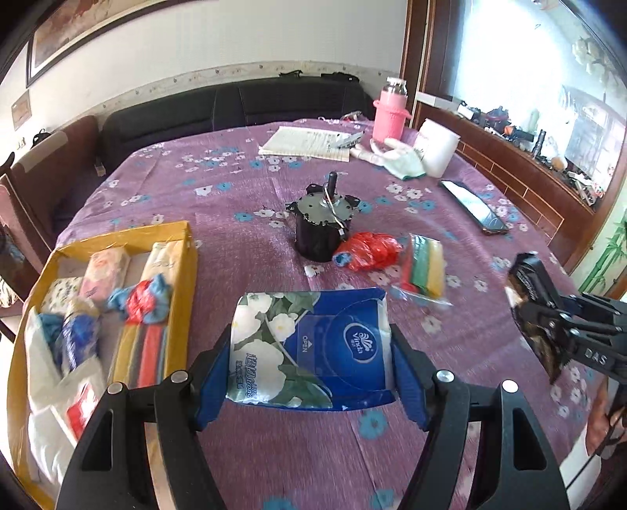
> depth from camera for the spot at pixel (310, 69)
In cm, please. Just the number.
126.5
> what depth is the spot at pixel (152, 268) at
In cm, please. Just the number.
20.6
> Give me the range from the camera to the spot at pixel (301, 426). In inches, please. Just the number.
5.7
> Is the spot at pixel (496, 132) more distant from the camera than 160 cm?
No.
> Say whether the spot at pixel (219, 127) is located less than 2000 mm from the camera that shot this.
Yes.
